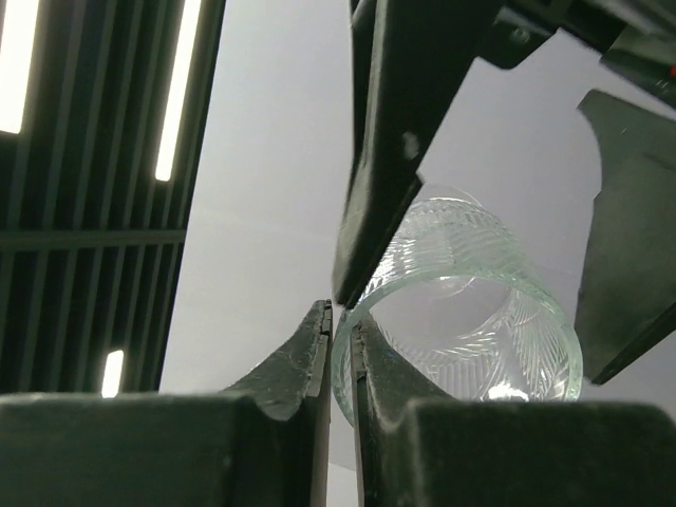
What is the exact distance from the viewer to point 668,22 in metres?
0.092

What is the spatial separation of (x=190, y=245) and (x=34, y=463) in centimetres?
84.5

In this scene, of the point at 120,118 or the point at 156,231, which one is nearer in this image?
the point at 120,118

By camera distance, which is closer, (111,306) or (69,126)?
(69,126)

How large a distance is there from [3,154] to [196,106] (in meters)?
1.339

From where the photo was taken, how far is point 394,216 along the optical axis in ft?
0.335

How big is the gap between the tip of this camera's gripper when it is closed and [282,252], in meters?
0.650

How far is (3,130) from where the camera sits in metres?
2.758

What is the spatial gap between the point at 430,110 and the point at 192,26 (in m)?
3.782

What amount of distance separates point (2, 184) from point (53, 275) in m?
0.717

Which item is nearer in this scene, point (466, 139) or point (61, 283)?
point (466, 139)

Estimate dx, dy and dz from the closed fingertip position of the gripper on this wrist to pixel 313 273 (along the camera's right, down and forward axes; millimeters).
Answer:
(-43, 14, 630)

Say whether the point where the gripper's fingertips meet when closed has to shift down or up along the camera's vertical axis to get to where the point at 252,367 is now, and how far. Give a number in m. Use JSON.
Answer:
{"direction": "down", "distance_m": 0.185}

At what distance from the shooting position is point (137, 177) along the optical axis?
140.16 inches

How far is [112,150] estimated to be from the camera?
326.3cm

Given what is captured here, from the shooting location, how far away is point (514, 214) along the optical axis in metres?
0.705

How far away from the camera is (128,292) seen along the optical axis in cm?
380.0

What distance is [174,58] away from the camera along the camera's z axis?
3.410 m

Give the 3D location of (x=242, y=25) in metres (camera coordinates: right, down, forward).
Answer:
(-0.163, -0.390, 0.786)

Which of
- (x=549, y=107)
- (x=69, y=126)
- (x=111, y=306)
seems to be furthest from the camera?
(x=111, y=306)

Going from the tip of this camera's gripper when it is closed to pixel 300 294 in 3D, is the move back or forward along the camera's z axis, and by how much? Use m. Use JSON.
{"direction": "forward", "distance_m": 0.640}

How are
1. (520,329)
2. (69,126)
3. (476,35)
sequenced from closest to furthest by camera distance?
1. (476,35)
2. (520,329)
3. (69,126)

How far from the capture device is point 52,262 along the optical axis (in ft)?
10.605

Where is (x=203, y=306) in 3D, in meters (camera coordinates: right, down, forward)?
(-0.246, 0.098, 0.840)

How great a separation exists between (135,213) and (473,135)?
3.428 metres

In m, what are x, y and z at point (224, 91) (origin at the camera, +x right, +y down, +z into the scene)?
(-0.197, -0.283, 0.802)
